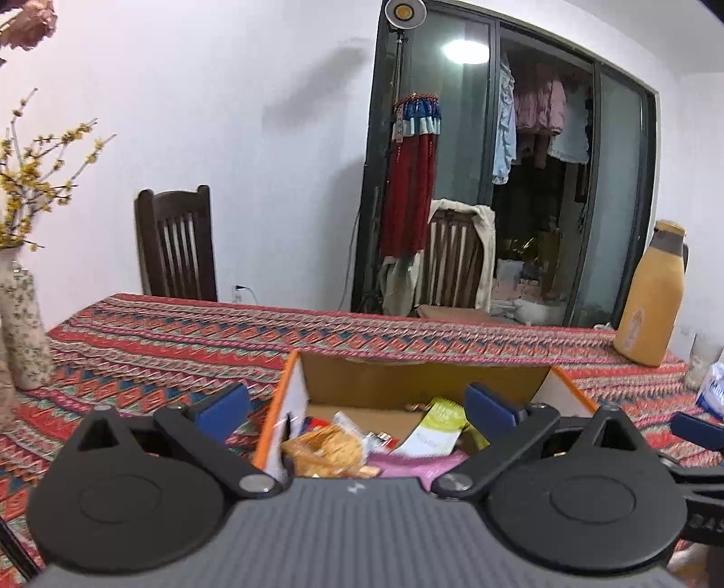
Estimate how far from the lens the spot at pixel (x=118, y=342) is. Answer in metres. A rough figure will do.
0.44m, roughly.
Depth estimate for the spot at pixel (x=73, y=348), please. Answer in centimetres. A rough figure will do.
I'd estimate 39cm.
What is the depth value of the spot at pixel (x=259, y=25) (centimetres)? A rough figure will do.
Estimated at 116cm.
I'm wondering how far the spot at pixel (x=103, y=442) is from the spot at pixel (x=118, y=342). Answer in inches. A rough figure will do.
roughly 19in
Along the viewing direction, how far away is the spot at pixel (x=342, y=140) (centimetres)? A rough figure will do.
About 171cm.
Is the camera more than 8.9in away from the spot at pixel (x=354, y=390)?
Yes.
